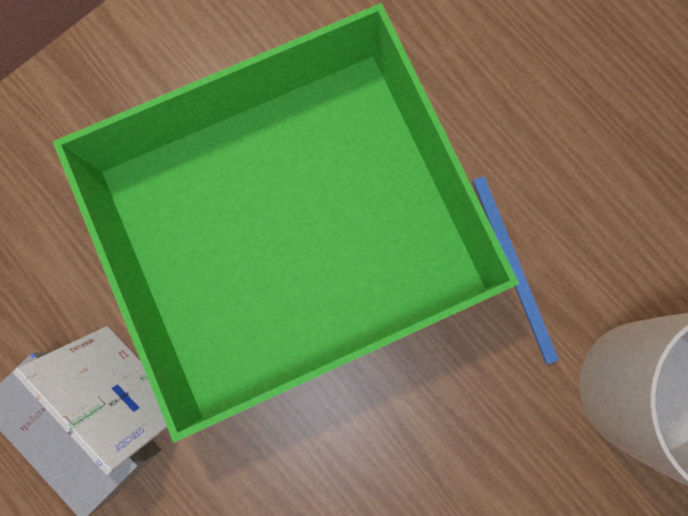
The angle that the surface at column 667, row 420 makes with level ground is 0 deg.
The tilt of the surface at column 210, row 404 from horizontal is 0 deg.
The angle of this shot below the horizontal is 83 deg.
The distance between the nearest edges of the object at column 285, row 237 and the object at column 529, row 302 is 0.016 meters.
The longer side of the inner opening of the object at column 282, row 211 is 0.210 meters.
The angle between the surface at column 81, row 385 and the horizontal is 61 deg.
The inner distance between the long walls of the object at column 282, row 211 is 0.184 meters.
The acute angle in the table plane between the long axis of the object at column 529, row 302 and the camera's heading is 22 deg.
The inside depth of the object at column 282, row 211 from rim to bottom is 0.060 meters.
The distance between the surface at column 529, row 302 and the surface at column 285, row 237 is 0.174 meters.
